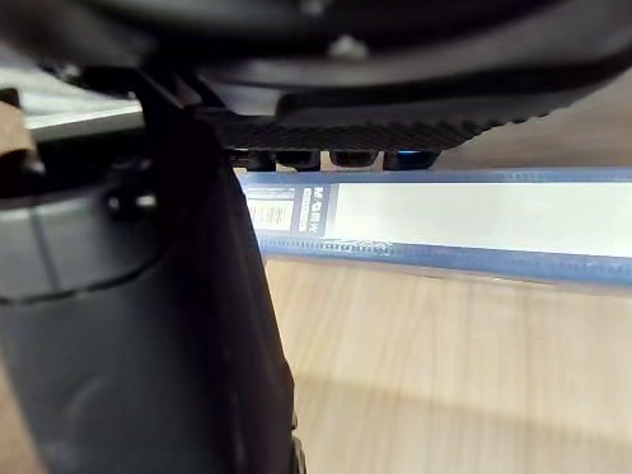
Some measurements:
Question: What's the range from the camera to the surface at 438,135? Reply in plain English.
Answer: About 7.9 cm.

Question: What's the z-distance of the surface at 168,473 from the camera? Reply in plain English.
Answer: About 5.5 cm from the camera.

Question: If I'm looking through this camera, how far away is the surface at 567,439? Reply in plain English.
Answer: Looks like 14.6 cm.

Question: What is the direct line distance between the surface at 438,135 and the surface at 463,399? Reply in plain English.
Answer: Close to 12.3 cm.

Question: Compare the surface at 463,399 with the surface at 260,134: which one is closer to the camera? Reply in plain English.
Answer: The surface at 260,134 sits closer.

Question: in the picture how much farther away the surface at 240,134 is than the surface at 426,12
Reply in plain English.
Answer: 2.8 cm, approximately.

